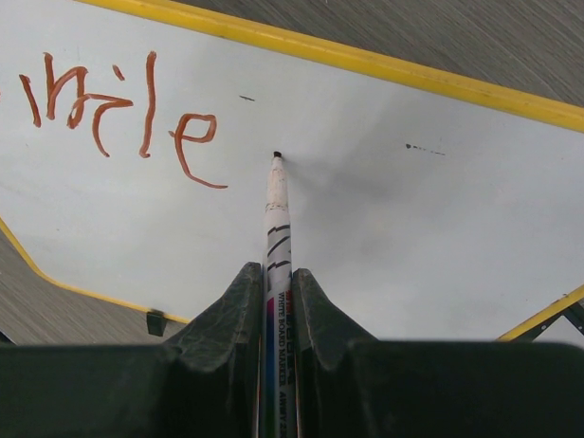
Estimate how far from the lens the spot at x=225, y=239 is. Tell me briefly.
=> The spot at x=225, y=239 sits about 241 millimeters away.
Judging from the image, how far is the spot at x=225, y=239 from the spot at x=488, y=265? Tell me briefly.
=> Estimated: 142 millimeters.
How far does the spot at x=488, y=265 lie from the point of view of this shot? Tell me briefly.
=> Depth: 203 millimeters.
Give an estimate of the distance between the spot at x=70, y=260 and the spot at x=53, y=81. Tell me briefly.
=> Around 182 millimeters.
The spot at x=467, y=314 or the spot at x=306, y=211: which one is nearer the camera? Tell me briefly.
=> The spot at x=306, y=211 is the nearer one.
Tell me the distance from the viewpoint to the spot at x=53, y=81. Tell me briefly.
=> Roughly 171 millimeters.
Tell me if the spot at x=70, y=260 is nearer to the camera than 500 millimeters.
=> Yes
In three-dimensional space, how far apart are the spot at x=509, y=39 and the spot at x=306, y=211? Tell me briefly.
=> That's roughly 271 millimeters.
